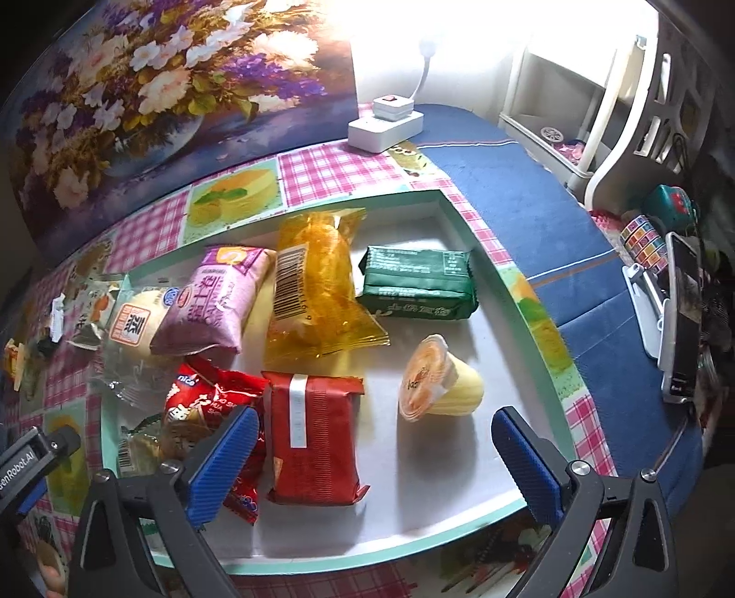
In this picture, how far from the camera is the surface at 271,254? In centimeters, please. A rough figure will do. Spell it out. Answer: Twenty centimetres.
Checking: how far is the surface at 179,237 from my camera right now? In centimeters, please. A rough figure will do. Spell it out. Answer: Twenty-four centimetres.
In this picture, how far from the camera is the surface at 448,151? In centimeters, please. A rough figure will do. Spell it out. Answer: Thirty-one centimetres.
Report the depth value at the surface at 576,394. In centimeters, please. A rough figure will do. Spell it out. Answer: Sixteen centimetres.
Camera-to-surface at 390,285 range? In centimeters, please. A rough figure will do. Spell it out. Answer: Seventeen centimetres.
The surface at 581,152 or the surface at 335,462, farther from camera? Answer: The surface at 581,152.
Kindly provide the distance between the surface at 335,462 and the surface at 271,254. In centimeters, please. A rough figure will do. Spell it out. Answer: Fifteen centimetres.
